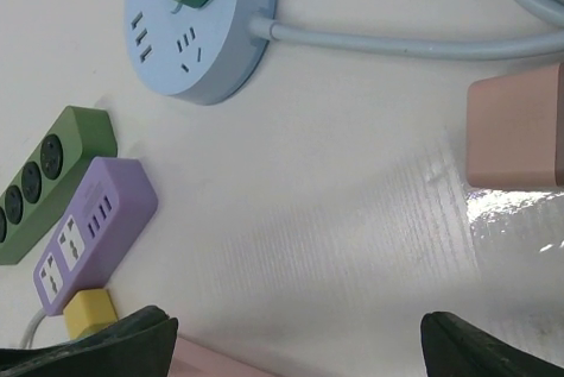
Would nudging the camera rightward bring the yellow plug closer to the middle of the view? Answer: no
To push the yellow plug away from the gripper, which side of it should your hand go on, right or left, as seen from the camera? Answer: right
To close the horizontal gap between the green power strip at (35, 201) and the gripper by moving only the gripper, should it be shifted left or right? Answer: left
